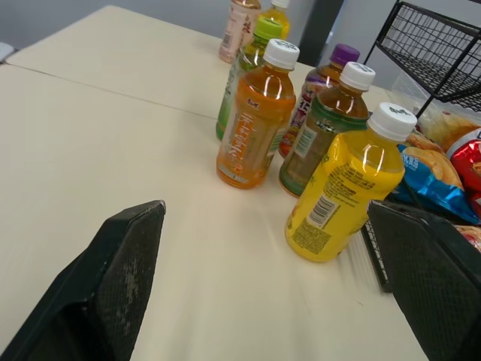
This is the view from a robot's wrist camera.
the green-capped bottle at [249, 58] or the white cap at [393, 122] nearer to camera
the white cap
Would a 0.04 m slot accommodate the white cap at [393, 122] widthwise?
yes
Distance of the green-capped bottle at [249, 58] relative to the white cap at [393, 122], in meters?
0.182 m
